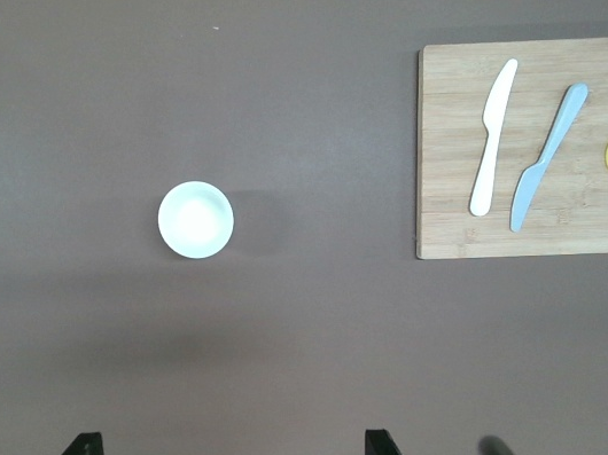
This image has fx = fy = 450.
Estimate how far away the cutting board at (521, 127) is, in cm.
49.6
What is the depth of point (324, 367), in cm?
55.3
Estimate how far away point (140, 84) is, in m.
0.502
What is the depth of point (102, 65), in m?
0.499
